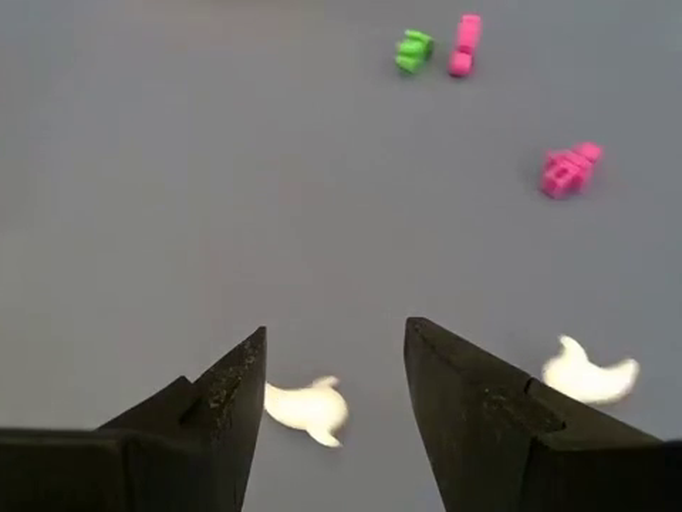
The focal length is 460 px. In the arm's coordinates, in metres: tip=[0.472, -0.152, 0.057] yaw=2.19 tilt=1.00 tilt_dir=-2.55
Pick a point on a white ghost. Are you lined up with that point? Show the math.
White ghost: at (309, 410)
Going straight down, the gripper lands at: (308, 411)
Gap right in the picture ≈ 0.001 m
Gap up in the picture ≈ 0.001 m
Picture right, in the arm's axes = (cos(yaw), sin(yaw)) = (cos(2.19), sin(2.19)) = (-0.580, 0.814)
Picture up, in the arm's axes = (-sin(yaw), cos(yaw)) = (-0.814, -0.580)
Move = gap right × picture right + gap up × picture up = 0.001 × (-0.580, 0.814) + 0.001 × (-0.814, -0.580) = (-0.001, 0.000) m
Target = tip + move = (0.472, -0.152) + (-0.001, 0.000) = (0.471, -0.152) m
Distance to move = √((-0.001)² + 0.000²) = 0.001 m
Lined up (within 0.02 m)? 0.001 < 0.02, so yes
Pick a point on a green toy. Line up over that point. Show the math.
Green toy: at (415, 47)
Going straight down, the gripper lands at: (308, 411)
Gap right in the picture ≈ 0.064 m
Gap up in the picture ≈ 0.199 m
Picture right, in the arm's axes = (cos(yaw), sin(yaw)) = (cos(2.19), sin(2.19)) = (-0.580, 0.814)
Picture up, in the arm's axes = (-sin(yaw), cos(yaw)) = (-0.814, -0.580)
Move = gap right × picture right + gap up × picture up = 0.064 × (-0.580, 0.814) + 0.199 × (-0.814, -0.580) = (-0.199, -0.063) m
Target = tip + move = (0.472, -0.152) + (-0.199, -0.063) = (0.273, -0.215) m
Distance to move = √((-0.199)² + (-0.063)²) = 0.209 m
Lined up before moving (within 0.02 m)? 0.209 ≥ 0.02, so no
